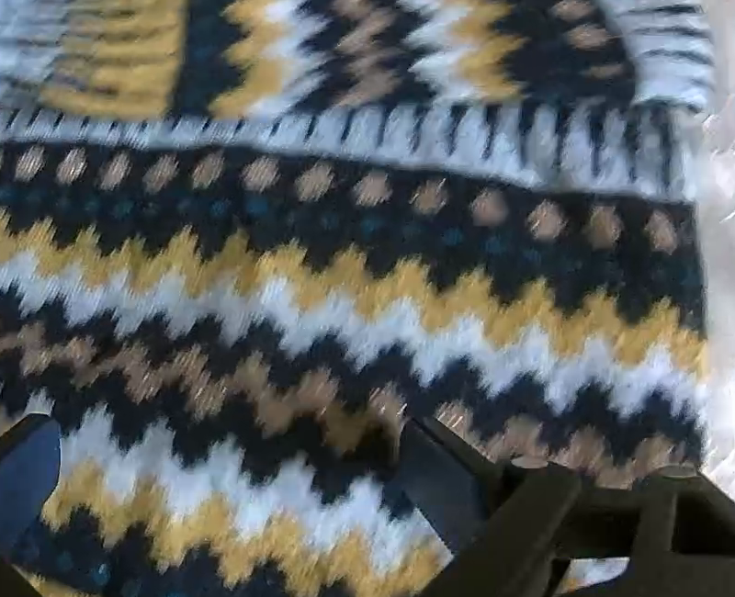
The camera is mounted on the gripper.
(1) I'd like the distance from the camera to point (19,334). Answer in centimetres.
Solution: About 17.9 cm.
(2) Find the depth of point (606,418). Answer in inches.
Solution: About 6.3 in.
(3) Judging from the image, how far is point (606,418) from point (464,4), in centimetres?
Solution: About 13.9 cm.
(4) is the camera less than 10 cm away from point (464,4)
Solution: No.
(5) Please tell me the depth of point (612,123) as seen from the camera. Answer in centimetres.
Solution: About 19.0 cm.
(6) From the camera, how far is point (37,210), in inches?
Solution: About 7.8 in.
